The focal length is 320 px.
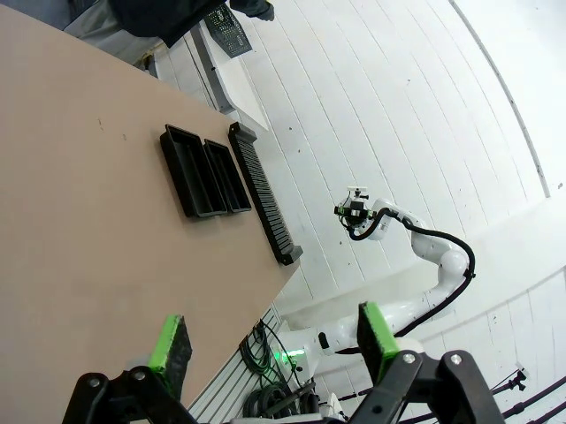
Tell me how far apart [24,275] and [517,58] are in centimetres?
282.1

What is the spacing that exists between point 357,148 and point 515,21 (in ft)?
5.894

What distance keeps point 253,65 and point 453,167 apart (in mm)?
1611

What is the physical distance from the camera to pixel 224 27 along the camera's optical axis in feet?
4.378

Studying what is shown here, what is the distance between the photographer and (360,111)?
2063 mm

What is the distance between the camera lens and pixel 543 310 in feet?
5.830

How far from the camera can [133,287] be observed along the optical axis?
0.373m

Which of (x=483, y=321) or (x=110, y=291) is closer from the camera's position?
(x=110, y=291)

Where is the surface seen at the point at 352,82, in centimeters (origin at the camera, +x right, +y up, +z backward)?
(48.7, 93.4, -206.2)

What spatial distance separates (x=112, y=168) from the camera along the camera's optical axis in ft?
1.362

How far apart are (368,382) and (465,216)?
1.364 meters

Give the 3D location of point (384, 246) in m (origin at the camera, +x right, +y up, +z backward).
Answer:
(0.671, -0.199, -2.035)

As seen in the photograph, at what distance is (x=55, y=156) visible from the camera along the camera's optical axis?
0.312 m

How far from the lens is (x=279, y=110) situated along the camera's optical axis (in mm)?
2195

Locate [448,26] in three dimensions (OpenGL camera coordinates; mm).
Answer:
(1237, 1413, -1855)

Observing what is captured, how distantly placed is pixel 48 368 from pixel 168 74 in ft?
8.630

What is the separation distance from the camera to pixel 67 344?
0.244m

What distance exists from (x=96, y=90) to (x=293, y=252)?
75.0 centimetres

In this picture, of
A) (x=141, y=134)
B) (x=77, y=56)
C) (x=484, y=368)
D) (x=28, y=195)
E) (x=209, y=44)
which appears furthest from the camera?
(x=484, y=368)

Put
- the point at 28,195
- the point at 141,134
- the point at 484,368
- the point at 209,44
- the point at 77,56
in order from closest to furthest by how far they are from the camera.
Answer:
1. the point at 28,195
2. the point at 77,56
3. the point at 141,134
4. the point at 209,44
5. the point at 484,368

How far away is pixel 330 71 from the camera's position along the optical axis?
6.868 ft

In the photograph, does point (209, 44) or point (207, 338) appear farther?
point (209, 44)

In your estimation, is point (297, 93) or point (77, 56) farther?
point (297, 93)
